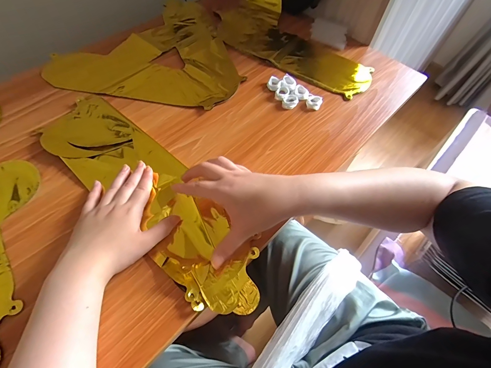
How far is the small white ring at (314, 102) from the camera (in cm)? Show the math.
Endpoints: (306, 100), (321, 104)
Actual size ≈ 2.9 cm
Size in the image = √((321 - 306)² + (104 - 100)²) = 16 px
Focal length ≈ 260 px
Distance = focal length · actual size / size in the image = 260 · 2.9 / 16 = 47.1 cm
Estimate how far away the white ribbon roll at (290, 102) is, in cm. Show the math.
Endpoints: (281, 101), (298, 101)
Actual size ≈ 3.2 cm
Size in the image = 298 - 281 = 17 px
Distance = focal length · actual size / size in the image = 260 · 3.2 / 17 = 48.9 cm
